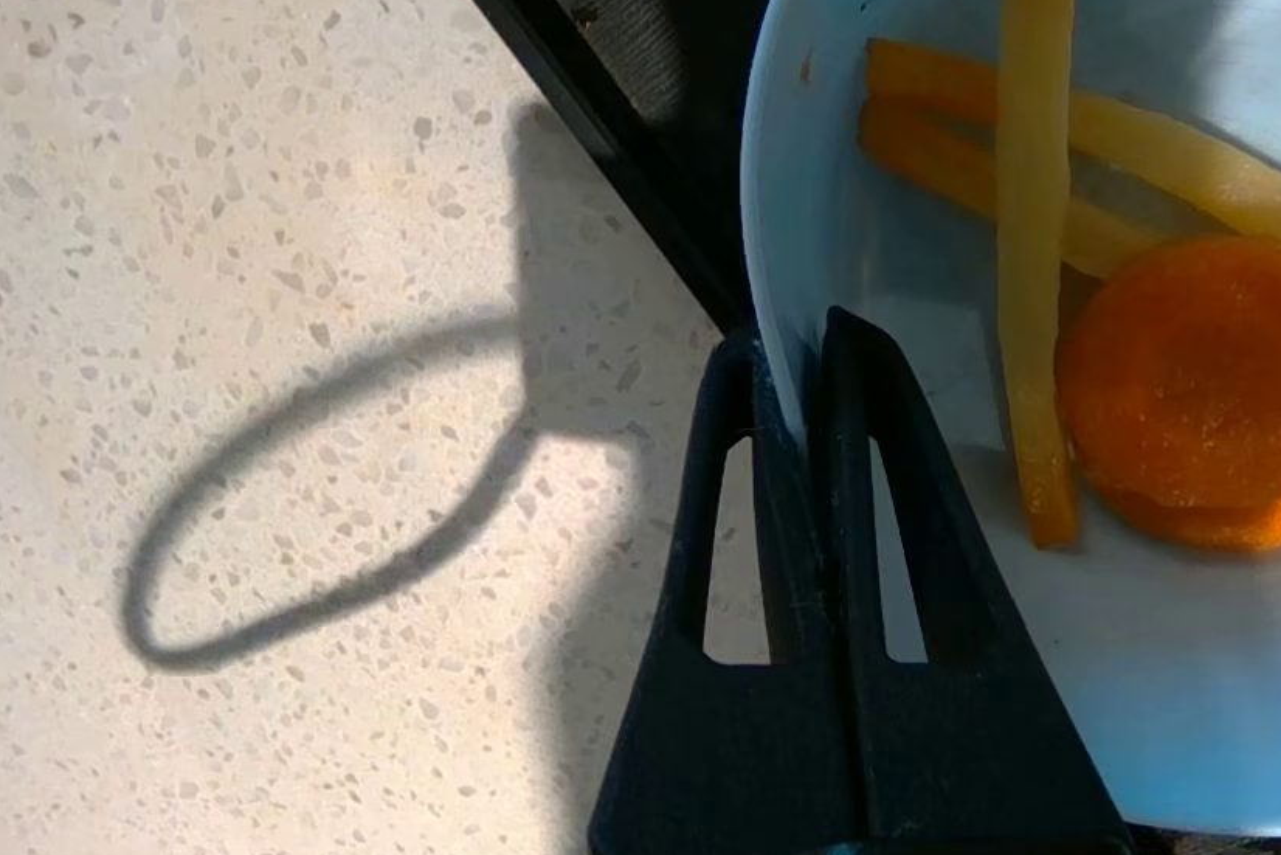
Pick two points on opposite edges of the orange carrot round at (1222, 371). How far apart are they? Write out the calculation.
Physical span ≈ 3.8 cm
Edges: (1222, 236), (1222, 506)
Apparent span = 506 - 236 = 270 px
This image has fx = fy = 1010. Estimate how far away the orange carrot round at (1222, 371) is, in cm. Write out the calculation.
Distance from the camera = focal length * physical span / apparent span = 1010 * 3.8 / 270 = 14.2 cm
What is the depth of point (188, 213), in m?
0.19
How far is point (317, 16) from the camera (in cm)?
16.9
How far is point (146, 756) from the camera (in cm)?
25.0
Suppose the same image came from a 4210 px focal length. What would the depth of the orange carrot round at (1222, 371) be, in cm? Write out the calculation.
Distance from the camera = focal length * physical span / apparent span = 4210 * 3.8 / 270 = 59.3 cm
